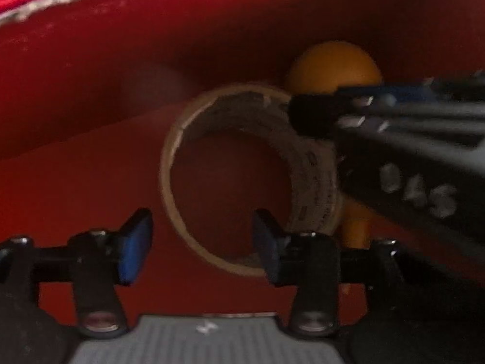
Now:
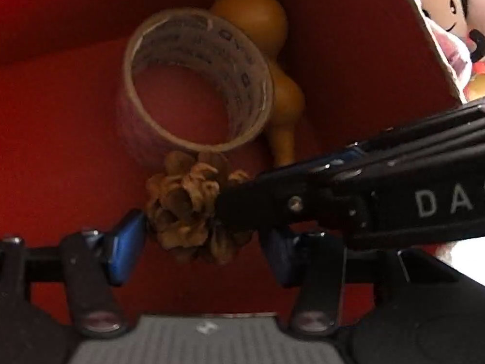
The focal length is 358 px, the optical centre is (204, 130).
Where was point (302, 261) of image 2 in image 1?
on the gripper
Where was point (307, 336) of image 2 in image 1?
on the gripper
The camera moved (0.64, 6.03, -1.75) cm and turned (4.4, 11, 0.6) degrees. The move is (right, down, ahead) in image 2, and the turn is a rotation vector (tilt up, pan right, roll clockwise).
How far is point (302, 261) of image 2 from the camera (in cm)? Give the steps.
Match in image 1: it moves with the camera, so can't triangulate
Estimated depth ~ 9.8 cm
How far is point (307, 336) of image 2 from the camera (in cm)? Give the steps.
Match in image 1: it moves with the camera, so can't triangulate
Estimated depth ~ 5.7 cm
